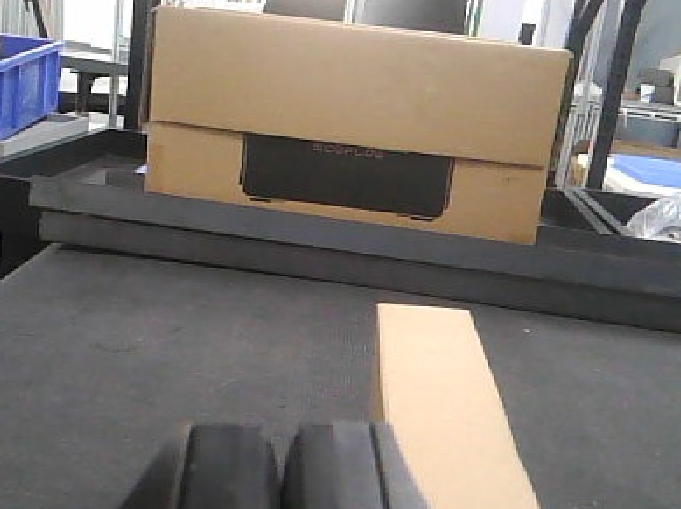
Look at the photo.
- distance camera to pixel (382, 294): 100.3 centimeters
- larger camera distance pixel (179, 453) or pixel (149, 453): Pixel (149, 453)
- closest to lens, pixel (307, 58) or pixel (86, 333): Pixel (86, 333)
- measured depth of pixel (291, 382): 74.5 centimeters
